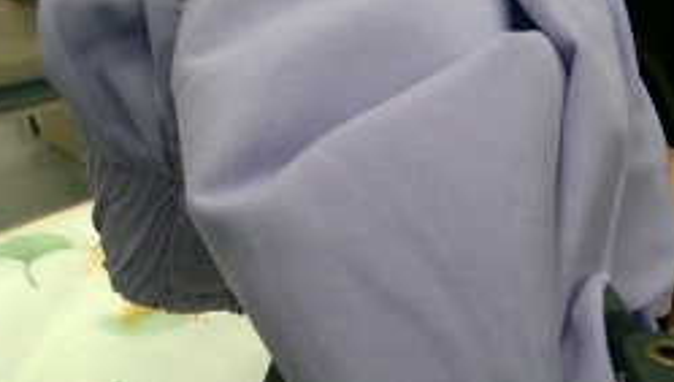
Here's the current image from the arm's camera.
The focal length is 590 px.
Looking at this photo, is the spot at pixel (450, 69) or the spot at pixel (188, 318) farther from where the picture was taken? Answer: spot at pixel (188, 318)
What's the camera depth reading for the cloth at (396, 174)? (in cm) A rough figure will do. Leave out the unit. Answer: 6
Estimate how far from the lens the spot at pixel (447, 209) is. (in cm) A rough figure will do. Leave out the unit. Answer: 6
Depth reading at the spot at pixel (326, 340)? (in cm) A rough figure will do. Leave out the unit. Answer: 6
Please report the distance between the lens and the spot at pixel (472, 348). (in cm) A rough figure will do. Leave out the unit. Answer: 6
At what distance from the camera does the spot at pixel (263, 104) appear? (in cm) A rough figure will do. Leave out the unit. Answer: 7
